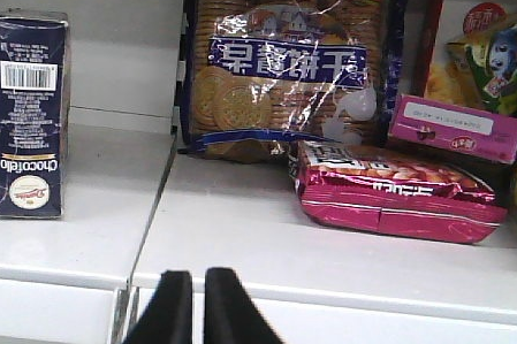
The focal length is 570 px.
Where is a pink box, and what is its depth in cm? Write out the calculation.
Location: (484, 135)
Edge pixels: (450, 150), (460, 107)
Size in the image = √((460 - 450)² + (150 - 107)²) = 44 px
True size ≈ 3.1 cm
Distance = focal length · true size / size in the image = 570 · 3.1 / 44 = 40.2 cm
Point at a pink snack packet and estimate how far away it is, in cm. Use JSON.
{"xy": [365, 188], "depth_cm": 36.0}
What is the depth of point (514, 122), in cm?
40.2
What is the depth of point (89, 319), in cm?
29.3
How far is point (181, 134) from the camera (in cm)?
59.5
